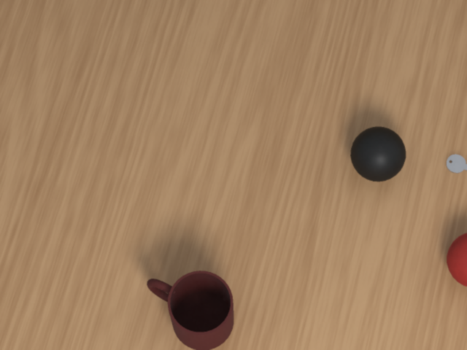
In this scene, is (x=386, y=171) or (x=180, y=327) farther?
(x=386, y=171)

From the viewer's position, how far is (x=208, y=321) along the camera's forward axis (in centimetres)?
157.5

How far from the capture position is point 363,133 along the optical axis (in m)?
1.598

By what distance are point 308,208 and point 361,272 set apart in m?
0.107

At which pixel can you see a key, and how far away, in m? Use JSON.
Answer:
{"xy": [456, 164], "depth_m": 1.640}

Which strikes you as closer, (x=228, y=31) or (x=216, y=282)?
(x=216, y=282)

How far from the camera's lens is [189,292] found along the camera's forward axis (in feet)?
5.161

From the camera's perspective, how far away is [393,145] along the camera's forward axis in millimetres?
1582

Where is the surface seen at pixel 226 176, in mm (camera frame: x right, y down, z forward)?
(-9, 1, 1642)

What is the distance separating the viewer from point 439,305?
1583 mm

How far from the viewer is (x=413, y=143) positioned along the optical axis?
165.4cm

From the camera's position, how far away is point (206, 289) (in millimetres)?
1575

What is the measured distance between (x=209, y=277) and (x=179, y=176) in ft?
0.592

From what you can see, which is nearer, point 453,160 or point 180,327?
point 180,327

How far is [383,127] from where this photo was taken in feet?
5.251

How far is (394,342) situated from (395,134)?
0.858 feet

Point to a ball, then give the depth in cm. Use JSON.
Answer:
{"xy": [378, 154], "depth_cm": 157.7}

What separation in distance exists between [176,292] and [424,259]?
0.323 m

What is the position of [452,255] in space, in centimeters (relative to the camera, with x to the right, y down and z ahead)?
(27.0, 9.9, 155.3)
